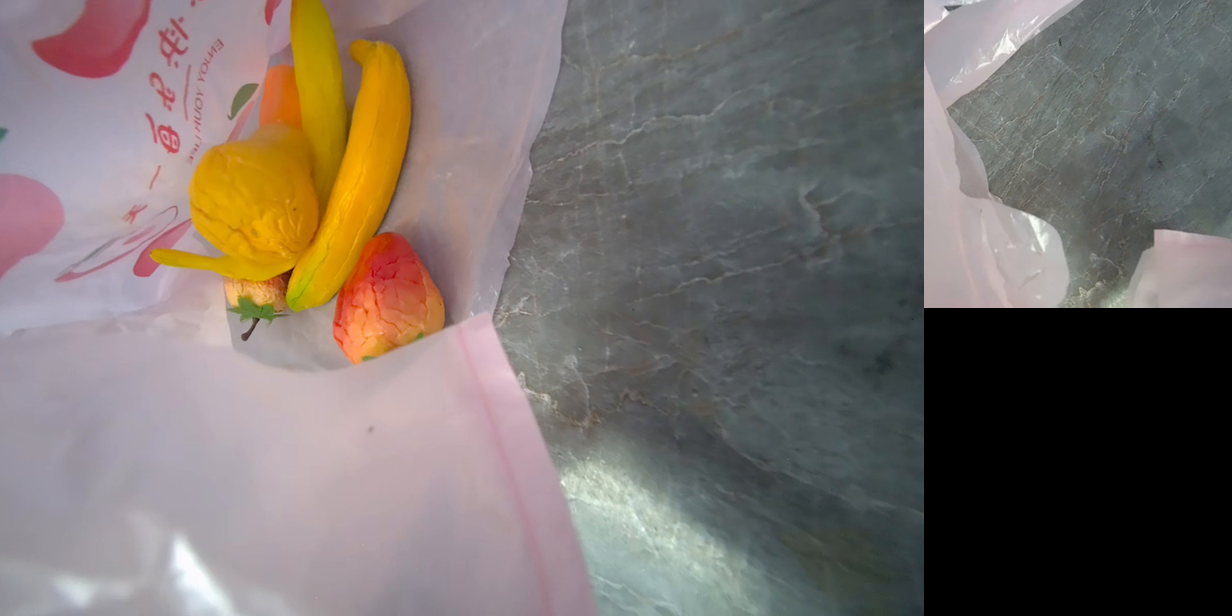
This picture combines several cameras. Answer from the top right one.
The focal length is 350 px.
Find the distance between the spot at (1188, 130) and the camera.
314 mm
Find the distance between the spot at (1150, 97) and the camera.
307 mm
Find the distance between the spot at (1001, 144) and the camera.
261 mm
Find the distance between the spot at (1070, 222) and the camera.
271 mm
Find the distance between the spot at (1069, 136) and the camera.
280 mm
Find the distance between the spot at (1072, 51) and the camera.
290 mm
